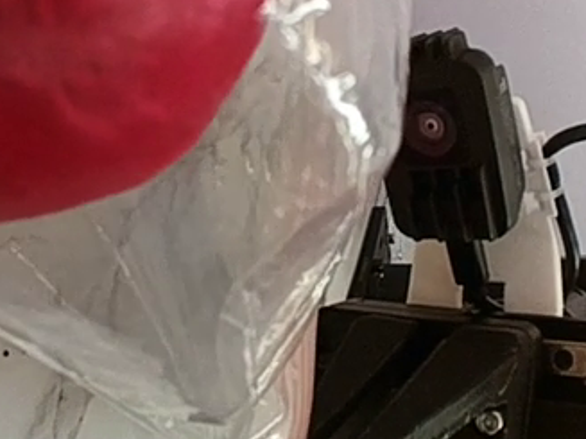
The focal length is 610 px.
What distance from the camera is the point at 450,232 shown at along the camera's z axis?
15.9 cm

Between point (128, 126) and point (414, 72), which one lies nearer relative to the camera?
point (128, 126)

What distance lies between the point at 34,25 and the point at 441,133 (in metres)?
0.115

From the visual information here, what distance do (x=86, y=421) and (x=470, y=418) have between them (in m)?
0.098

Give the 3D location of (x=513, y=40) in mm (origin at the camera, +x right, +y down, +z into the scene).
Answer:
(221, -170, 554)

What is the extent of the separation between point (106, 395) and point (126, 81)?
117 millimetres

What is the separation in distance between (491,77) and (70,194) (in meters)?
0.110

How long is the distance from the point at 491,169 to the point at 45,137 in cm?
11.5

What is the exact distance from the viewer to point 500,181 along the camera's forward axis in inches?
5.86

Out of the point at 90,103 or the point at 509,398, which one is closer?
the point at 90,103

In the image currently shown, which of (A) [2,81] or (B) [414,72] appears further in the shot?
(B) [414,72]

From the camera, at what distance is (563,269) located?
17.9 centimetres

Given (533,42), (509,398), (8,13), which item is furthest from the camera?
(533,42)

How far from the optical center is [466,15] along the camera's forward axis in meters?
0.554

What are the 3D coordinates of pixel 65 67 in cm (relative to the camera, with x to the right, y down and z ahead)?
(-2.4, -1.6, 6.0)

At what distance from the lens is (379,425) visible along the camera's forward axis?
126 mm

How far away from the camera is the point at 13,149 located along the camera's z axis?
0.209 feet

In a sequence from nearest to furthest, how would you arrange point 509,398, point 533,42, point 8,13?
point 8,13 → point 509,398 → point 533,42

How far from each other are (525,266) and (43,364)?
13.6 centimetres

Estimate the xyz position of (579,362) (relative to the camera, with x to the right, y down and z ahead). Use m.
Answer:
(0.080, 0.040, 0.153)

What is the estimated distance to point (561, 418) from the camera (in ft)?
0.488

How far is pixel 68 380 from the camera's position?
0.143 metres

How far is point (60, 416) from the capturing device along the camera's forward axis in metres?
0.140
